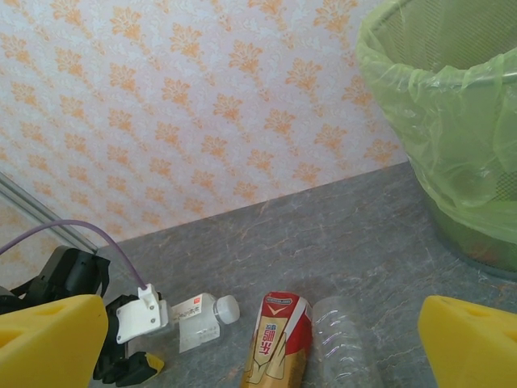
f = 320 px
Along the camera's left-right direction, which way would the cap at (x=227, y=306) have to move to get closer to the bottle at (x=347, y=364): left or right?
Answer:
right
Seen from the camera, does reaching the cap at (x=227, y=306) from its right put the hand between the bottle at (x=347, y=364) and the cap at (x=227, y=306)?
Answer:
yes
